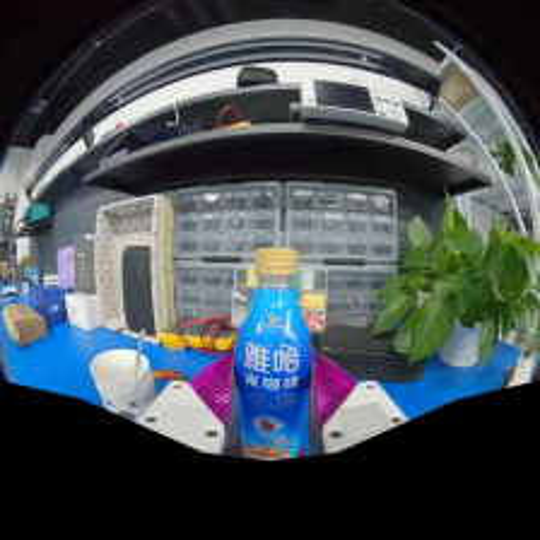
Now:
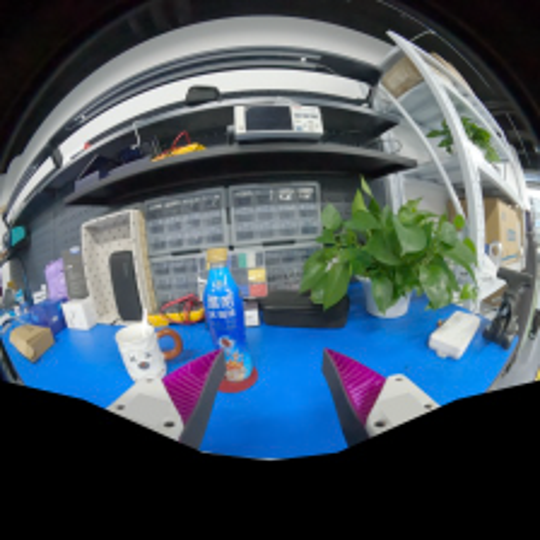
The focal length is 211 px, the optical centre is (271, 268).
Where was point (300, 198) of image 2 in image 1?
[373, 208]
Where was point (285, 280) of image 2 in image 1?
[346, 311]
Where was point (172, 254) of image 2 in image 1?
[204, 259]
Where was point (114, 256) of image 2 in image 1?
[128, 251]
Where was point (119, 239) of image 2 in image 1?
[141, 232]
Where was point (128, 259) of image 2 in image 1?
[145, 256]
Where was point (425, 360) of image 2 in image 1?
out of view
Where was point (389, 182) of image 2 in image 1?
[456, 204]
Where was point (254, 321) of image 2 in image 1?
hidden
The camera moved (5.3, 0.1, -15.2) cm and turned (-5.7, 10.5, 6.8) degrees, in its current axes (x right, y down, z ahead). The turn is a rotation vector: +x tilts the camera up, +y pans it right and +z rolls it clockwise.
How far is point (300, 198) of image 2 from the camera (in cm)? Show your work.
Same point in image 1: (373, 208)
Lens distortion: too large to triangulate
Estimated depth ≈ 61.3 cm
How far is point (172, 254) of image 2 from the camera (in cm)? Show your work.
Same point in image 1: (204, 259)
Lens distortion: too large to triangulate
Estimated depth ≈ 61.3 cm
